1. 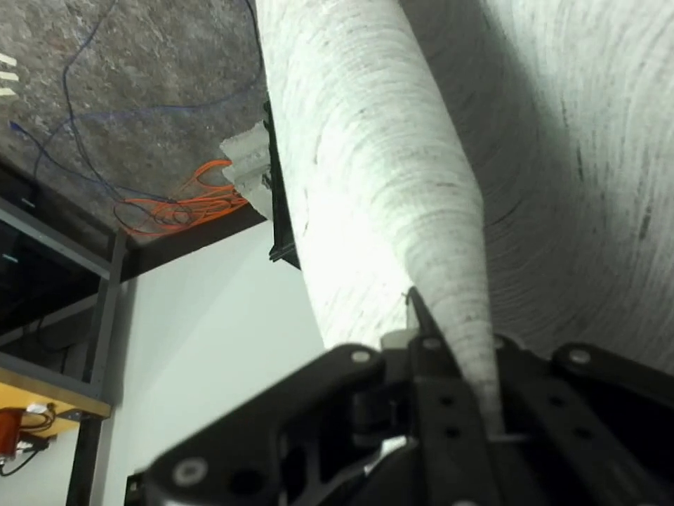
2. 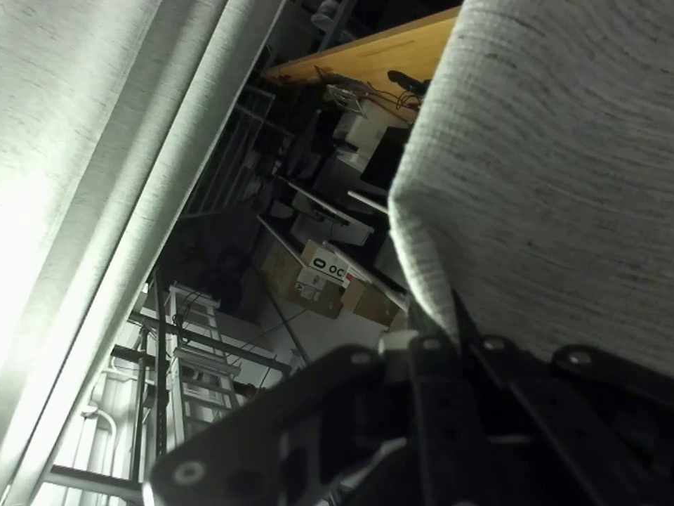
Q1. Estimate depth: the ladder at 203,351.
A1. 9.3 feet

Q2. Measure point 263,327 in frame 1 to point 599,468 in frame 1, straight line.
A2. 5.6 feet

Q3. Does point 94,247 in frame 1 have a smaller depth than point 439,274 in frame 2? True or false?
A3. False

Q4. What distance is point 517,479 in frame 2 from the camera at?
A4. 0.3 feet

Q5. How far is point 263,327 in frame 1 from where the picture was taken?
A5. 5.7 feet

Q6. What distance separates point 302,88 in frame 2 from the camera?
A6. 12.5 feet

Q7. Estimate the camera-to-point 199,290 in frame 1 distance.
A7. 6.4 feet

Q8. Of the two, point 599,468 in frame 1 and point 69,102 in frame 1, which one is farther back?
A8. Point 69,102 in frame 1

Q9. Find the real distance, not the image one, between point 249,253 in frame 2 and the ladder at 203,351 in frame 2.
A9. 5.7 feet

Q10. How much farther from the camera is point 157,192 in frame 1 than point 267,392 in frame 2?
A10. 6.3 feet

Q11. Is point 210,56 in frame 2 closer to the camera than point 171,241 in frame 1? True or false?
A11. True

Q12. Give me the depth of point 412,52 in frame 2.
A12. 6.6 feet

